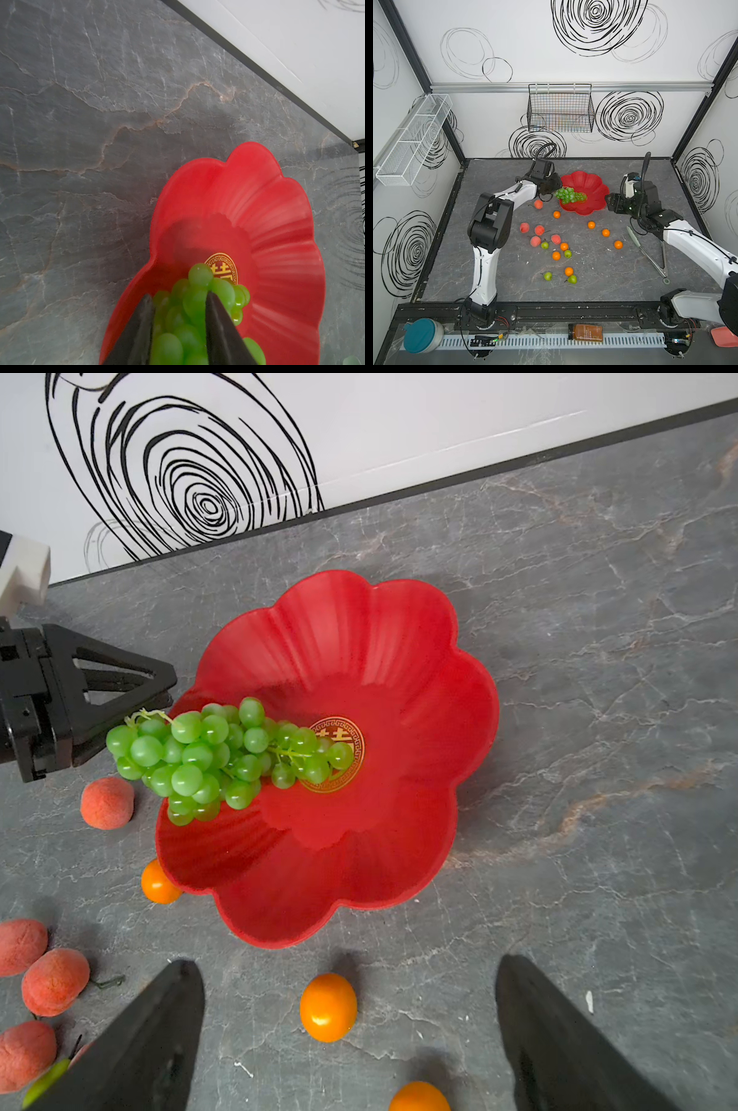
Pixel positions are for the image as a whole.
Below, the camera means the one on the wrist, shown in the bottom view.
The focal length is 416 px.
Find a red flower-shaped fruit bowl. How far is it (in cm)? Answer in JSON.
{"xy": [345, 642], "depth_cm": 33.9}
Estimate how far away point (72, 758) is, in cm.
26.5
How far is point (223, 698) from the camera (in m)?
0.346
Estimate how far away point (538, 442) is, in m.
0.384
